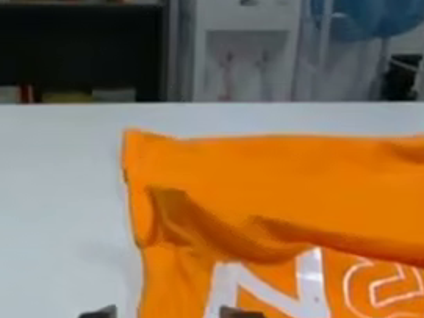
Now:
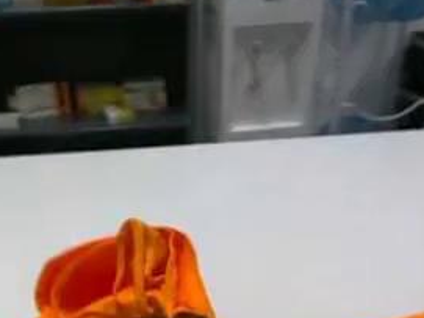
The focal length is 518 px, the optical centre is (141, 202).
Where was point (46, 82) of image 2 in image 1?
[10, 85]
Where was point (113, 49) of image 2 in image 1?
[83, 55]
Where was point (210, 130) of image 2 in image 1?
hidden
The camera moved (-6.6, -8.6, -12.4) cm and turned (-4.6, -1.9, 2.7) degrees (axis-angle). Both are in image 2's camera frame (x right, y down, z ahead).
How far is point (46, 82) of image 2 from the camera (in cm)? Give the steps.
Same point in image 1: (10, 85)
Lens distortion: small
Corrected for the turn = (10, 85) rotated by (4.6, 1.9, -2.7) degrees = (19, 48)
Parallax in y = 48 - 82 = -34 px
Pixels from centre = 48 - 202 = -154 px
Depth = (focal length * move down - pixels from centre * move ahead) / parallax = (518 * (-8.6) - (-154) * (-12.4)) / (-34) = (-4454.8 - 1909.6) / (-34) = -6364.4 / (-34) = 187.2 cm
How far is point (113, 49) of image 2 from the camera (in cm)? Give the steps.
Same point in image 1: (83, 55)
Lens distortion: small
Corrected for the turn = (83, 55) rotated by (4.6, 1.9, -2.7) degrees = (91, 12)
Parallax in y = 12 - 49 = -37 px
Pixels from centre = 12 - 202 = -190 px
Depth = (focal length * move down - pixels from centre * move ahead) / parallax = (518 * (-8.6) - (-190) * (-12.4)) / (-37) = (-4454.8 - 2356) / (-37) = -6810.8 / (-37) = 184.1 cm
